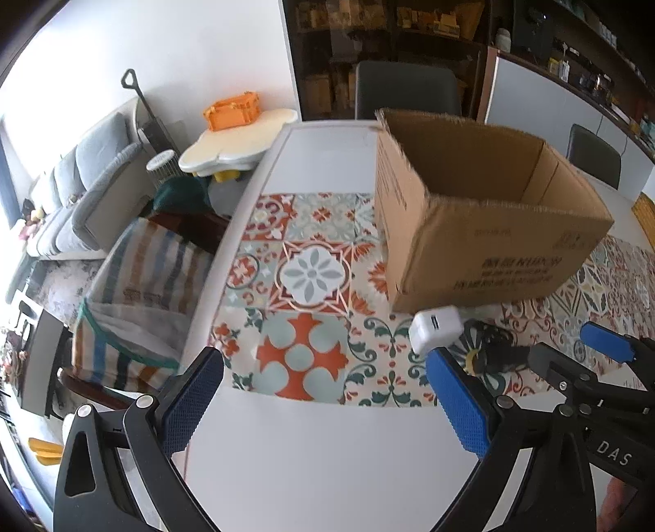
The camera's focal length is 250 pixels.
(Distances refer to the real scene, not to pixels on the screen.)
The vector from pixel (389,228) to pixel (305,106) has a length of one hundred eleven centimetres.
The z-distance from the camera to pixel (288,98) is one hundred twenty-one centimetres.
The z-distance from the camera to pixel (210,364) is nine centimetres.
The distance of pixel (396,265) from pixel (288,98) is about one hundred forty-eight centimetres.
